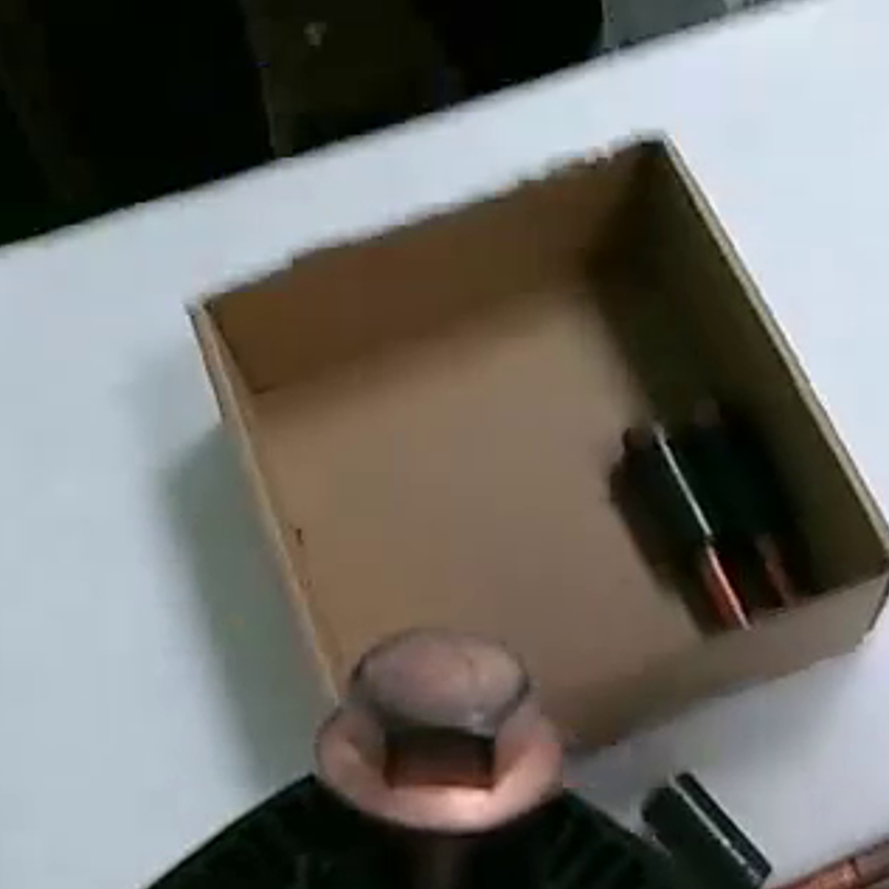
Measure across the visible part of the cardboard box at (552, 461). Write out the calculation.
Real size ≈ 16.1 cm
Opposite edges: (457, 210), (649, 718)
Size in the image = √((649 - 457)² + (718 - 210)²) = 543 px
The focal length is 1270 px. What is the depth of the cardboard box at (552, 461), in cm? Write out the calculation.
Distance from the camera = focal length · real size / size in the image = 1270 · 16.1 / 543 = 37.7 cm
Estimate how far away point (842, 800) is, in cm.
34.6
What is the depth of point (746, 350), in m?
0.363
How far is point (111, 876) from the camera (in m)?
0.356
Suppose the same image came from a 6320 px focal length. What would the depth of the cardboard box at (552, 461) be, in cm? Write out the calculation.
Distance from the camera = focal length · real size / size in the image = 6320 · 16.1 / 543 = 187.4 cm
